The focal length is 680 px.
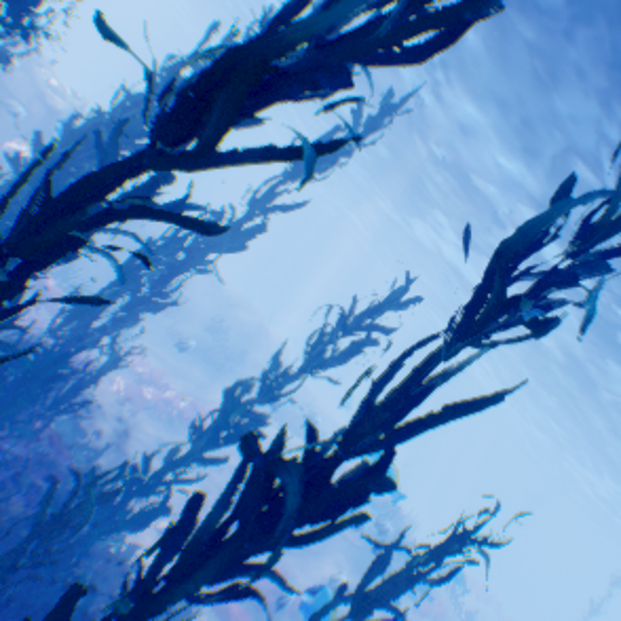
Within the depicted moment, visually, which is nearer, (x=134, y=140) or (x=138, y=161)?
(x=138, y=161)

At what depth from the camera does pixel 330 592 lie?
804 cm

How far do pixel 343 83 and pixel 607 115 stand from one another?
11389 millimetres

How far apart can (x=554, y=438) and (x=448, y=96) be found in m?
35.9

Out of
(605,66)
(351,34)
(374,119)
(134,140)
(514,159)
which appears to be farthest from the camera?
(514,159)

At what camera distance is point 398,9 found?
2919mm

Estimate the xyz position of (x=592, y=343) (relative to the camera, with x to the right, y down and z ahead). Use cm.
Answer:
(1077, 125, 2428)

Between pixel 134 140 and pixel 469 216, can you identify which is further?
pixel 469 216

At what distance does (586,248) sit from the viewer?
378 cm

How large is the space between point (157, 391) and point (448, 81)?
12.7m

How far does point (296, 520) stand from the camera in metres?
4.00

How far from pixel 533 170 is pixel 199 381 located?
14477mm

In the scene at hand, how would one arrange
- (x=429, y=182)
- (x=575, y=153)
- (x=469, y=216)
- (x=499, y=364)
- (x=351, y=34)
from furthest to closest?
1. (x=499, y=364)
2. (x=429, y=182)
3. (x=469, y=216)
4. (x=575, y=153)
5. (x=351, y=34)

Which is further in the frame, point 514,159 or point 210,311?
point 210,311

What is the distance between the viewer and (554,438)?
160 feet

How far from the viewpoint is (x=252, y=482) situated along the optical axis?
13.2 feet

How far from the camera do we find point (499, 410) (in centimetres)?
6834

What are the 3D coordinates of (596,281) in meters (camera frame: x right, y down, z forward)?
(1.71, -0.17, 3.78)

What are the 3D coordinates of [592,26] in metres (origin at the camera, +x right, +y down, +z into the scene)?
(5.10, -5.18, 11.20)

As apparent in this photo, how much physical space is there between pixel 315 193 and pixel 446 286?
3695cm

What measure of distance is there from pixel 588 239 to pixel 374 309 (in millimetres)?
5328

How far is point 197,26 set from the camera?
65853mm

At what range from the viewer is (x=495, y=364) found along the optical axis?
49.1m
